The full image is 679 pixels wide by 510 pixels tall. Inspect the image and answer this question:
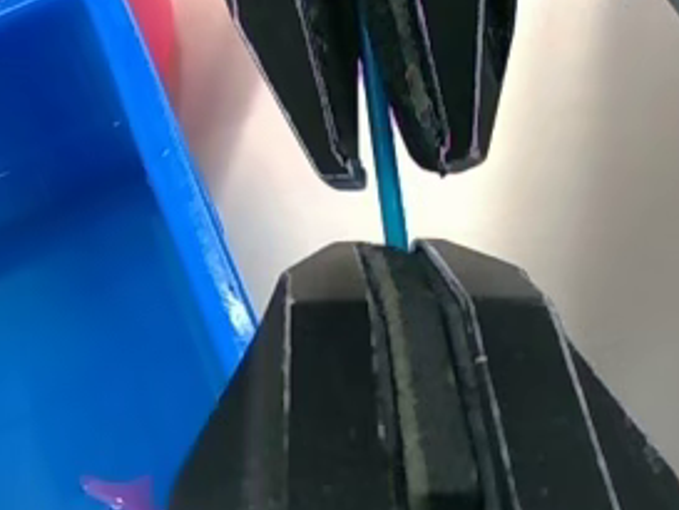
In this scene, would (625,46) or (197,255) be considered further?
(625,46)

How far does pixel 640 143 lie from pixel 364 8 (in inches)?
9.03

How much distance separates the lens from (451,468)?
6.0 cm

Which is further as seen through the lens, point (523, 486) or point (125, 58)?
point (125, 58)

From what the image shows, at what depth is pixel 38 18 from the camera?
253 millimetres

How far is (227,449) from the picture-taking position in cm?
6.3

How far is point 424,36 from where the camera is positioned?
90mm

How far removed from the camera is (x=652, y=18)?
33.4 cm

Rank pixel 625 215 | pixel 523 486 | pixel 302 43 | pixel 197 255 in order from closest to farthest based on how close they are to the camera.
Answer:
pixel 523 486
pixel 302 43
pixel 197 255
pixel 625 215

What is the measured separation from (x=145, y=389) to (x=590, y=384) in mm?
201

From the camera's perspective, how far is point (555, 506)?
0.191 feet

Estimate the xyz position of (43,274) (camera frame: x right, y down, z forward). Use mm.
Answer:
(-86, 6, 283)

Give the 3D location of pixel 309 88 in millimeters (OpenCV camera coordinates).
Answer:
(-3, -16, 94)

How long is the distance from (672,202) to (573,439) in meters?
0.245

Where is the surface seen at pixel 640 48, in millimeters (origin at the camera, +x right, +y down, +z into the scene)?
(100, -69, 327)

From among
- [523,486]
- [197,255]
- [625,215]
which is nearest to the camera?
[523,486]

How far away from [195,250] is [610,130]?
16.5 centimetres

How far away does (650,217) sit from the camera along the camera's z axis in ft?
0.950

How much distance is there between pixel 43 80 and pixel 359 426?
0.742 feet

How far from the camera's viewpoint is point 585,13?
0.342 meters

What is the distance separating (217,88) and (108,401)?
0.382 ft

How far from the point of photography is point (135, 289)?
275mm
